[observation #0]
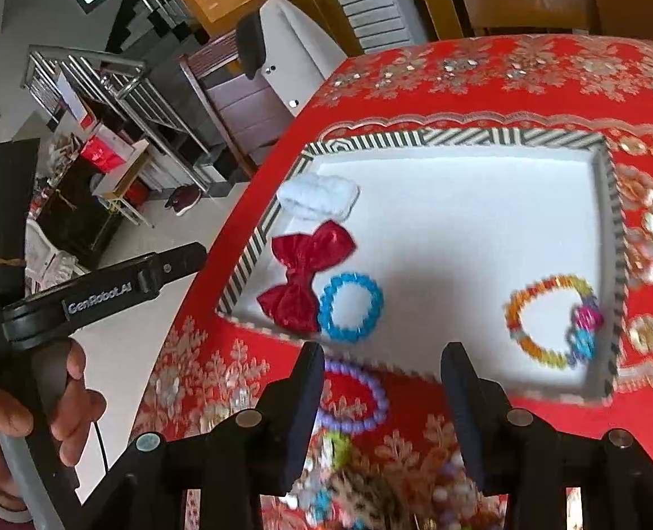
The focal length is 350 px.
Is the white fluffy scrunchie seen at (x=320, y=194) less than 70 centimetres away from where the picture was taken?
Yes.
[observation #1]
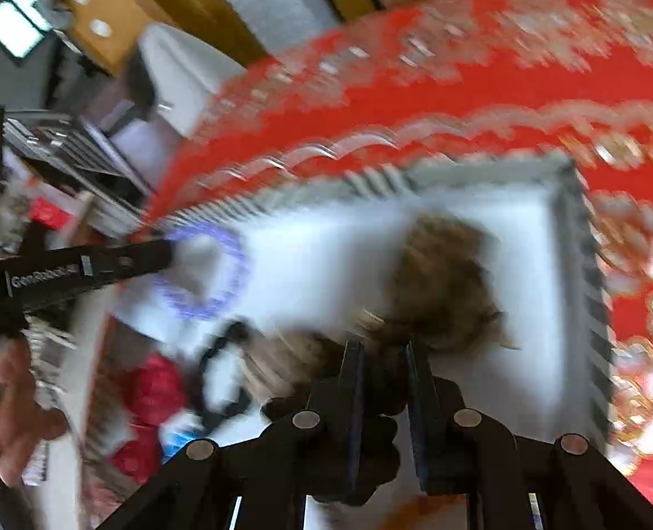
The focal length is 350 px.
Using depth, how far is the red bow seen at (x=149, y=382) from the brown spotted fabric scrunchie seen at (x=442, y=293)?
20.2 centimetres.
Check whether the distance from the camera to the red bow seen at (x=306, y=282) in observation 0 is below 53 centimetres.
Yes.
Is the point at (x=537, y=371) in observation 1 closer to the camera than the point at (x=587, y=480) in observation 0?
No.
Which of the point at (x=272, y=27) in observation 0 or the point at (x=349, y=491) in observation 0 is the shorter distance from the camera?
The point at (x=349, y=491) in observation 0.
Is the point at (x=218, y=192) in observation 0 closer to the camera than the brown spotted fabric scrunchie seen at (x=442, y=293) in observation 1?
No.
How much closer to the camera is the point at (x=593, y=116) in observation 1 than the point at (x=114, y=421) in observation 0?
142.7 centimetres.
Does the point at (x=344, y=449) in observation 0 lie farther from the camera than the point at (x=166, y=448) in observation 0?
Yes.
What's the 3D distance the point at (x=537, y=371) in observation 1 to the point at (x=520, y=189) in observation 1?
8.5 centimetres.
